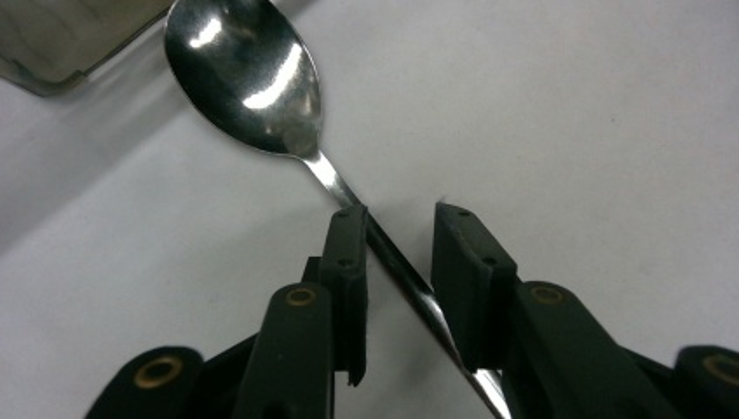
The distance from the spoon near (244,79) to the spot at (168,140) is 3.4 cm.
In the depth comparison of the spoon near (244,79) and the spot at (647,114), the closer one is the spoon near (244,79).
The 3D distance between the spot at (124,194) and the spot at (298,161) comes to 5.1 cm.
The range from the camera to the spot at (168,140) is 11.2 cm.
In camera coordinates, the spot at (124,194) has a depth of 10.9 cm.
